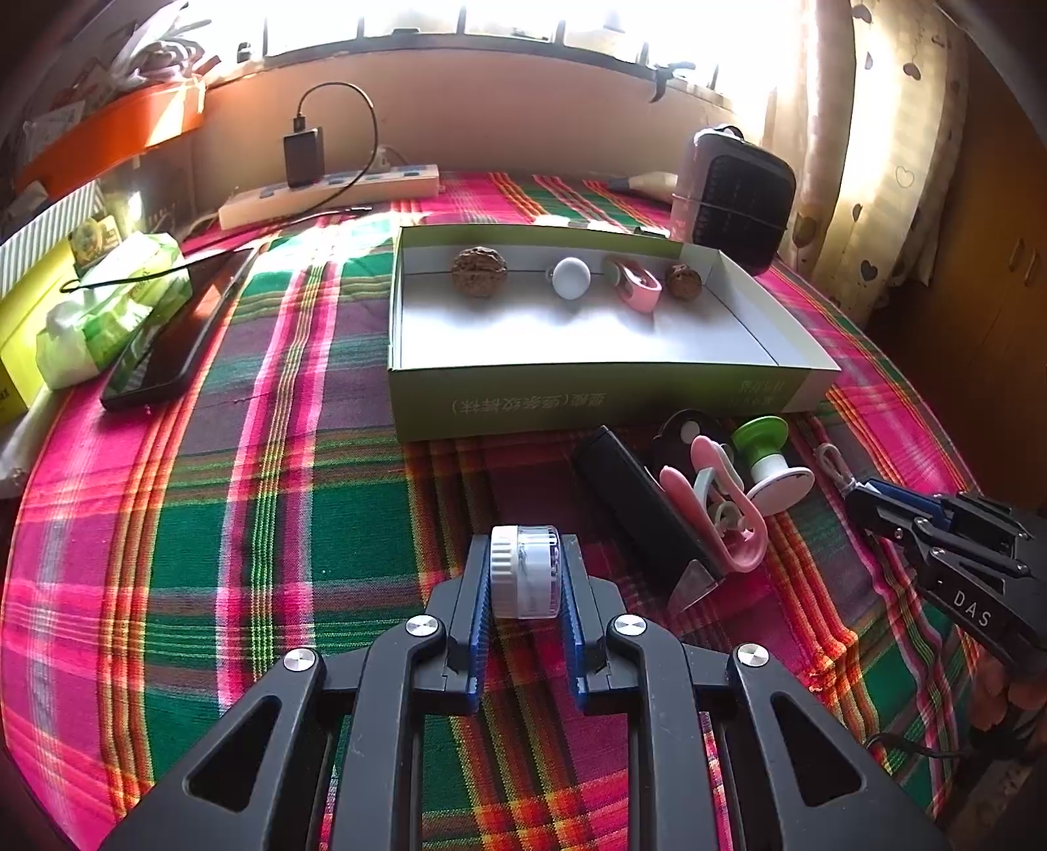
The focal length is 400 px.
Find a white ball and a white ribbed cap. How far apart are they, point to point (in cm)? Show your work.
White ball: pixel (570, 277), depth ≈ 22.4 cm
White ribbed cap: pixel (525, 571), depth ≈ 10.0 cm
Difference in the image plane ≈ 13.5 cm
Depth difference = 22.4 - 10.0 = 12.4 cm
Total distance = √(difference in the image plane² + depth difference²) = √(13.5² + 12.4²) = 18.3 cm
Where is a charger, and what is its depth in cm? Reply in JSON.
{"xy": [304, 158], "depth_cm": 30.0}
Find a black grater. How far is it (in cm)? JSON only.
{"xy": [644, 508], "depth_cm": 11.9}
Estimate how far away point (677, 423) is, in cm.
14.7
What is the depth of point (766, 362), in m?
0.23
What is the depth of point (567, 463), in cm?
15.8
